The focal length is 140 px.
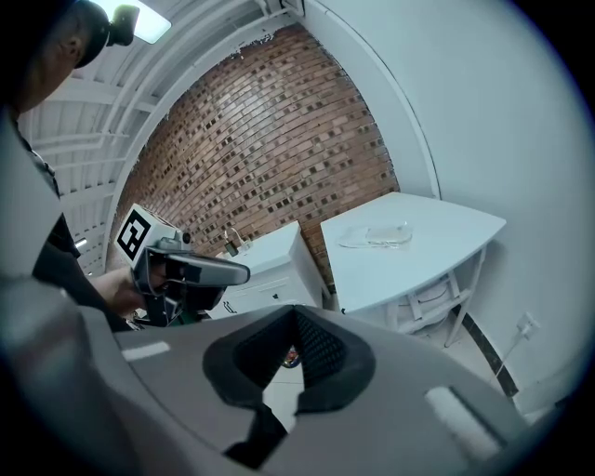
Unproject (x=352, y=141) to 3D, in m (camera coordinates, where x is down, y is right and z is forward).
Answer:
(-0.668, 0.409, 0.847)

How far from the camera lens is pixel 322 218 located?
1.087 m

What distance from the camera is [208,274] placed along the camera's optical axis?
0.153 metres

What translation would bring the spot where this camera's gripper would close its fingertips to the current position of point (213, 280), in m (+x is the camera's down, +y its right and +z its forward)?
(0.001, -0.093, 0.048)

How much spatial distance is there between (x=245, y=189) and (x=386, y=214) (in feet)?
3.298

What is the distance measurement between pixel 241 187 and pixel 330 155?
2.407 feet

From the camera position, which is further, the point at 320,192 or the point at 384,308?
the point at 320,192

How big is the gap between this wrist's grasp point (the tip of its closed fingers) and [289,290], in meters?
0.727

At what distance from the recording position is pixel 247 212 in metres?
1.149

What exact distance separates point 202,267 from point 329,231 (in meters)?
0.727

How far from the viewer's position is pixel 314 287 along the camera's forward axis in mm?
969

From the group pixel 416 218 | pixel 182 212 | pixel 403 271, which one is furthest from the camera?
pixel 182 212

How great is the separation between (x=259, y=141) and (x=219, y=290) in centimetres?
109.7

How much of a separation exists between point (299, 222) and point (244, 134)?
832 millimetres

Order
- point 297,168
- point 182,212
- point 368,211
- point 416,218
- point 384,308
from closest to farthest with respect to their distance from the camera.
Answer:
point 384,308 < point 416,218 < point 368,211 < point 297,168 < point 182,212

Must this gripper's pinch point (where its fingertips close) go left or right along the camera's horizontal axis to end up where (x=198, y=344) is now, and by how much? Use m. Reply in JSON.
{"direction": "left", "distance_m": 0.036}

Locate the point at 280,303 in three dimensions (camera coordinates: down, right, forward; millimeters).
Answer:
(427, -93, 834)

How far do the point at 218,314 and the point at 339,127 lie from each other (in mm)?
1730

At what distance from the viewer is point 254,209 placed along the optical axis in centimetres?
113.2

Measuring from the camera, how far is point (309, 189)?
1.017 metres

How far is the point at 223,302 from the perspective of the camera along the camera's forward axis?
923mm

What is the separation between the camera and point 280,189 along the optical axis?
1045mm

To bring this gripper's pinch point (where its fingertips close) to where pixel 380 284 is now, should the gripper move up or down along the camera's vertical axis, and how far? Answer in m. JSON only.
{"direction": "down", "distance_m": 0.070}

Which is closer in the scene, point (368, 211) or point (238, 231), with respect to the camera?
point (368, 211)

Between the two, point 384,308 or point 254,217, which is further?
point 254,217

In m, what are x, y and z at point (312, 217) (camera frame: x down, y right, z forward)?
(-0.148, 0.139, 1.092)

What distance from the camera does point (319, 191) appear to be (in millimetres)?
1012
